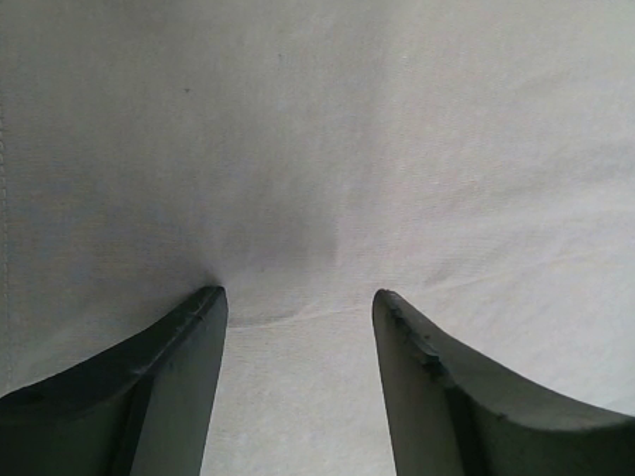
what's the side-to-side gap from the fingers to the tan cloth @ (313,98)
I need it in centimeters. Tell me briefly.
0.5cm to the right.
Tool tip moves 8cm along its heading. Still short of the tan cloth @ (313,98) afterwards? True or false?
false
